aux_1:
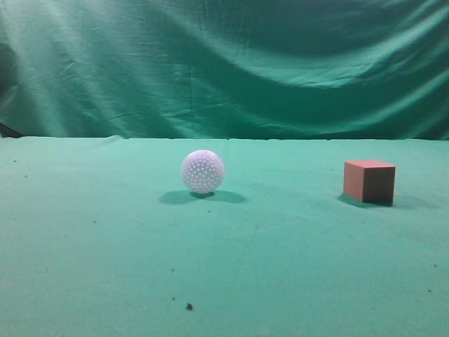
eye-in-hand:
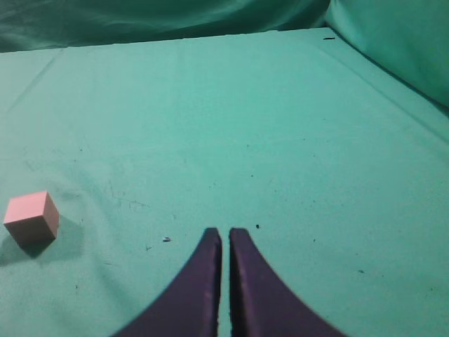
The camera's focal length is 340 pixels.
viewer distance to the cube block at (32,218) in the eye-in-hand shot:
0.254 metres.
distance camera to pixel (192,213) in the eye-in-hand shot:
0.286 metres.
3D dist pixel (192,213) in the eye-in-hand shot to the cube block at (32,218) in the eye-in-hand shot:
0.118 metres.
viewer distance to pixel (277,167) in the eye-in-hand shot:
0.327 metres.
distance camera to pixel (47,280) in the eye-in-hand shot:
0.245 metres.
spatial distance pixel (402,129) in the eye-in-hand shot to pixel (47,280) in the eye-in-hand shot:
0.351 metres.
